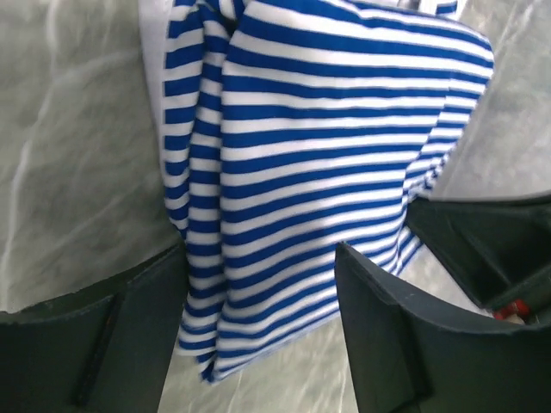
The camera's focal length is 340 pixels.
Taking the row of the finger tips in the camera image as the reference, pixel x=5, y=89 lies above it.
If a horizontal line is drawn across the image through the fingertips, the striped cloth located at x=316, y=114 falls above it.
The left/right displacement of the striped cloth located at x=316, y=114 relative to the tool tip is 2.2 centimeters right.
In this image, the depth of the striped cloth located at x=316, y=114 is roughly 13.2 centimeters.
